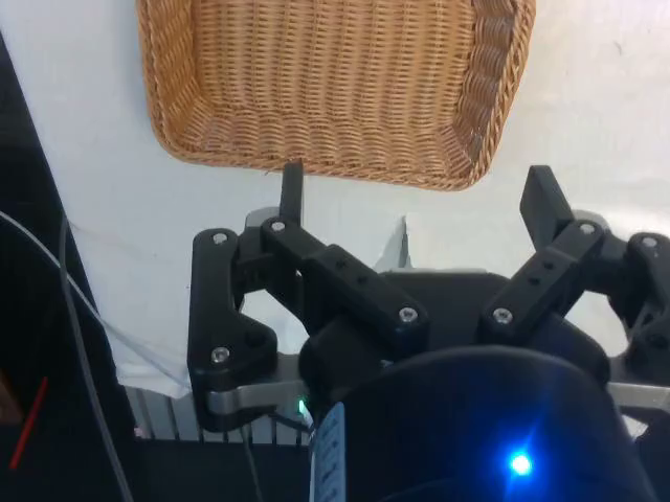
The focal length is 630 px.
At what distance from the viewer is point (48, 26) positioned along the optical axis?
556mm

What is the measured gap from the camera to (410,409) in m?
0.111

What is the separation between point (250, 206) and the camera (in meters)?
0.691

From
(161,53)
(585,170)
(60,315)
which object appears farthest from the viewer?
(60,315)

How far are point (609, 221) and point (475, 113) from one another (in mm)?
225

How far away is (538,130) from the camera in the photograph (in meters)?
0.610

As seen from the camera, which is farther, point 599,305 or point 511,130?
point 599,305

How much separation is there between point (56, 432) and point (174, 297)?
0.518 meters

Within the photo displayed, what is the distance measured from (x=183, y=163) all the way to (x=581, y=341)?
1.877 feet

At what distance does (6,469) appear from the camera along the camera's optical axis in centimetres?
109.2

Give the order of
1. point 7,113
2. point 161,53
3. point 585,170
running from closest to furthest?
point 161,53
point 585,170
point 7,113

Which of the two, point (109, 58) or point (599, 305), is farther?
point (599, 305)

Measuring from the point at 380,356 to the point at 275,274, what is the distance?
0.054 metres

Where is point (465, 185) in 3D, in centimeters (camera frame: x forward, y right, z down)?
(58.2, 11.7, -7.0)

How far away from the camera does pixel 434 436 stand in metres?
0.106

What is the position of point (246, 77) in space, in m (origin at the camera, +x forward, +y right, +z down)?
(0.572, -0.081, -0.165)

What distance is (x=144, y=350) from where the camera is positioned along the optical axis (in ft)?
2.886

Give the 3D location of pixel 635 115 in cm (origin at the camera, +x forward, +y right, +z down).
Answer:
(59.4, 27.6, -13.6)

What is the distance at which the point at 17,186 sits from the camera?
5.250 feet

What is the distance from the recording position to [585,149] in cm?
62.2

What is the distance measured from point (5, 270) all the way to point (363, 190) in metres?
0.939

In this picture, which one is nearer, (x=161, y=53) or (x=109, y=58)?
(x=161, y=53)

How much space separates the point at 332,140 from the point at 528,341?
1.573ft
